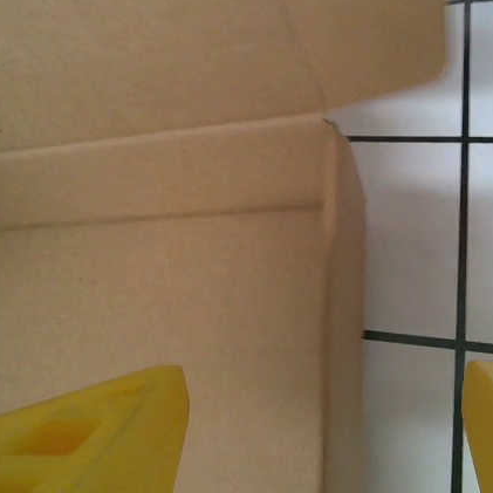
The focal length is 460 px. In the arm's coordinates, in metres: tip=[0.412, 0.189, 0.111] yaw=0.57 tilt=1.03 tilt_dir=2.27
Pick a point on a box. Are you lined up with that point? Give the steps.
Box: at (151, 197)
Going straight down, the gripper lands at: (379, 439)
Offset right in the image ≈ -0.099 m
Offset up in the image ≈ 0.107 m
Image right, in the arm's axes = (cos(yaw), sin(yaw)) = (cos(0.57), sin(0.57)) = (0.842, 0.540)
Image up, in the arm's axes = (-sin(yaw), cos(yaw)) = (-0.540, 0.842)
Move = offset right × image right + offset up × image up = -0.099 × (0.842, 0.540) + 0.107 × (-0.540, 0.842) = (-0.141, 0.037) m
New position = tip + move = (0.412, 0.189) + (-0.141, 0.037) = (0.271, 0.226) m
Distance to move = √((-0.141)² + 0.037²) = 0.146 m
Lined up (within 0.02 m)? 0.146 ≥ 0.02, so no
